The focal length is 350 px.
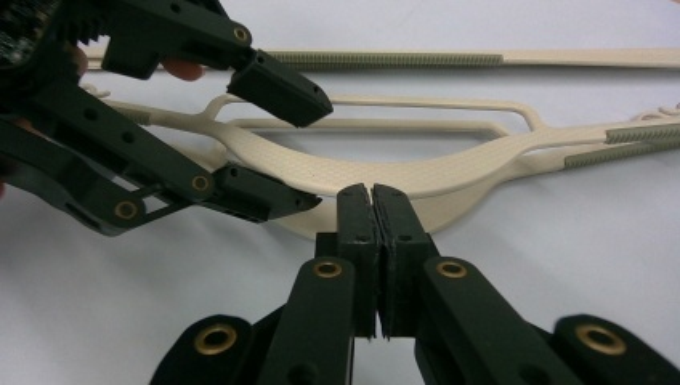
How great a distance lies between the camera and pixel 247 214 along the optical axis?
0.127m

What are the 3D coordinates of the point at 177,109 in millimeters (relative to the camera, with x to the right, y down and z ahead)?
(-95, -48, 203)

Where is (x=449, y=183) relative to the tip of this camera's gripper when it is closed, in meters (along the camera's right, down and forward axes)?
(0.028, -0.009, 0.003)

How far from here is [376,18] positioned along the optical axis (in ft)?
0.792

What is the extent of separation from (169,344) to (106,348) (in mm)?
25

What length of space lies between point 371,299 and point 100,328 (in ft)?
0.422

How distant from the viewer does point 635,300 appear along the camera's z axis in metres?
0.141

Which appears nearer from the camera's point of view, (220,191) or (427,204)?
(220,191)

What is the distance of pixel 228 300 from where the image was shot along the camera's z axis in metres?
0.146

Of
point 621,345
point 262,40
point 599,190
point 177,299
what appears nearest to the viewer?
point 621,345

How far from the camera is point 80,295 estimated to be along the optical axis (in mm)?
149

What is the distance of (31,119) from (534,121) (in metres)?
0.200

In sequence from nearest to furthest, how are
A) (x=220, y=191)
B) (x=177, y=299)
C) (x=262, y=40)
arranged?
(x=220, y=191) < (x=177, y=299) < (x=262, y=40)

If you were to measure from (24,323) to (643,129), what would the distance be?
11.31 inches

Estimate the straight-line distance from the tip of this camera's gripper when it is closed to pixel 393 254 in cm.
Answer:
3.9

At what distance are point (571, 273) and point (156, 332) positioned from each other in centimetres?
17.5

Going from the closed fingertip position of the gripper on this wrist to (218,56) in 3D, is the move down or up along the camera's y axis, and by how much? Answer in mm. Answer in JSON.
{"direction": "up", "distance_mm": 59}

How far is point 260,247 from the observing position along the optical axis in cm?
15.8

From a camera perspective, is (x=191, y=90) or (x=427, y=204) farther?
(x=191, y=90)

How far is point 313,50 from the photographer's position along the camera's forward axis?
0.214 m

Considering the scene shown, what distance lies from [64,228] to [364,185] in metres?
0.153

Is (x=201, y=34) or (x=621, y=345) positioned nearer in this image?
(x=621, y=345)

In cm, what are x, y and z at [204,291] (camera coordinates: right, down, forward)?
(-5.8, 4.2, 14.9)

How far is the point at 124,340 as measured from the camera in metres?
0.139

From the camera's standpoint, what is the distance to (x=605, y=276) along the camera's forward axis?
0.480ft

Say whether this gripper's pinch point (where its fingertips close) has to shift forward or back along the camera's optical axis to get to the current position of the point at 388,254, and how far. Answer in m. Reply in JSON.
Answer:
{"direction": "back", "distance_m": 0.037}

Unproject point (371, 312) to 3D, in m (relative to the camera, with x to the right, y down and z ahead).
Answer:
(0.007, 0.026, 0.075)
